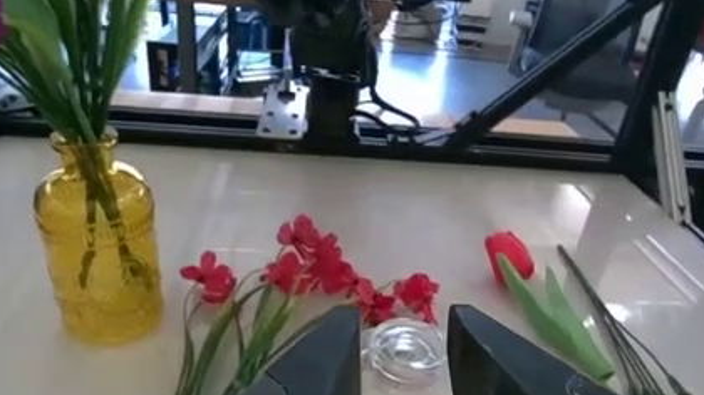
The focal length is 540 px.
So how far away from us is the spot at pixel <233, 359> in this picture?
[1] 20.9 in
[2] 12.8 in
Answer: [2]
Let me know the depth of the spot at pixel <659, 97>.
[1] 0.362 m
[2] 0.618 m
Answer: [2]
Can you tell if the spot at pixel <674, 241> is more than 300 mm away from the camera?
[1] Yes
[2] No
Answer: [1]
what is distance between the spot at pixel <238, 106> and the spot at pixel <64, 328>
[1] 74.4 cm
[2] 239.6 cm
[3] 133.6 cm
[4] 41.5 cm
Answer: [4]
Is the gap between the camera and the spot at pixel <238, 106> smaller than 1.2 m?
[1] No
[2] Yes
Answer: [2]
